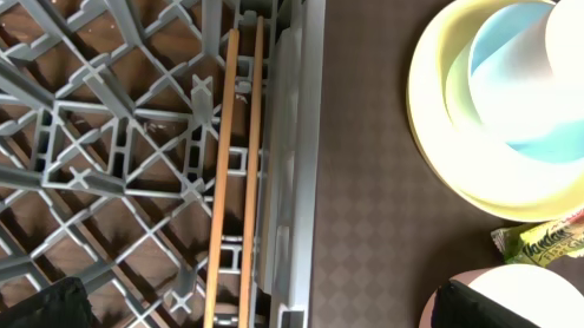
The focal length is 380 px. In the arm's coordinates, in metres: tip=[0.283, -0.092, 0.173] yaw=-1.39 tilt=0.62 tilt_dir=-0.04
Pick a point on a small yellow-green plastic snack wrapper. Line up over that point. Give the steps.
Small yellow-green plastic snack wrapper: at (572, 236)
Where the gripper would land: (218, 252)
Gap right in the image ~ 0.271 m
Gap up in the image ~ 0.010 m
Image right, in the arm's axes = (cos(yaw), sin(yaw)) = (cos(-1.39), sin(-1.39)) = (0.180, -0.984)
Image up, in the arm's axes = (-sin(yaw), cos(yaw)) = (0.984, 0.180)
Move = gap right * image right + gap up * image up = 0.271 * (0.180, -0.984) + 0.010 * (0.984, 0.180) = (0.059, -0.265) m
Target = tip + move = (0.283, -0.092) + (0.059, -0.265) = (0.342, -0.357) m
Distance to move = sqrt(0.059**2 + (-0.265)**2) = 0.271 m
Lined up to begin with (within 0.02 m)? 0.271 >= 0.02, so no
